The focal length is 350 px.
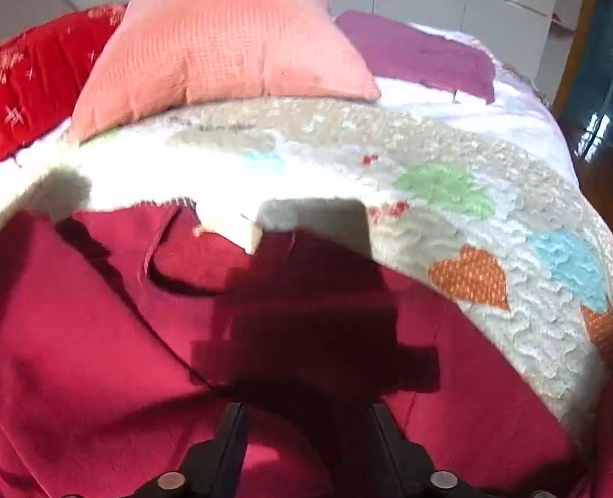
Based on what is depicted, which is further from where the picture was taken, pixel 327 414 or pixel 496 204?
pixel 496 204

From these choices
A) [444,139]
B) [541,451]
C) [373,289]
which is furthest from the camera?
[444,139]

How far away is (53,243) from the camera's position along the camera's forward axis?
214 millimetres

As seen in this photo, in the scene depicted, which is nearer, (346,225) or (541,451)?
(541,451)

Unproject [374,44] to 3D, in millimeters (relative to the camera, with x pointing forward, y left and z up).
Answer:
(566, -124, 388)

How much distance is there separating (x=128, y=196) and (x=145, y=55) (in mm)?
210

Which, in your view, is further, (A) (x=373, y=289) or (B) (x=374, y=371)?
(A) (x=373, y=289)

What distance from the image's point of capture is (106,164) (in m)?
0.35

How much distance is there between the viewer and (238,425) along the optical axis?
0.305ft

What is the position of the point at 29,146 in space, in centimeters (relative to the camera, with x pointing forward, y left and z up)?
(47.5, 49.2, 22.1)

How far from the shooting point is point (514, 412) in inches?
5.28

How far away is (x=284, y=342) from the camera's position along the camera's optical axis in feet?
0.56

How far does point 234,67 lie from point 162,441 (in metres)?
0.41

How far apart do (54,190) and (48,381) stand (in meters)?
0.28

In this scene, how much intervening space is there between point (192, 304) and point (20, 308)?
0.13m

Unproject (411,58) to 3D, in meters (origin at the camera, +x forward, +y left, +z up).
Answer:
(0.533, -0.178, 0.343)

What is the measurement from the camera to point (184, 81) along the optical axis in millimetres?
395

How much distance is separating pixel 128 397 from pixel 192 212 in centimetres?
15.3

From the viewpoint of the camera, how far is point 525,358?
169mm

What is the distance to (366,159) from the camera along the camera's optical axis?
314mm

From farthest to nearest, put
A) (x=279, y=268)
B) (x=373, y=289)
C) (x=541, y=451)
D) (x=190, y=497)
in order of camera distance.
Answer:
(x=279, y=268) → (x=373, y=289) → (x=541, y=451) → (x=190, y=497)

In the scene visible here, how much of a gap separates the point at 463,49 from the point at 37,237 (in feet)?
2.58

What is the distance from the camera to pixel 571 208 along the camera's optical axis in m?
0.28
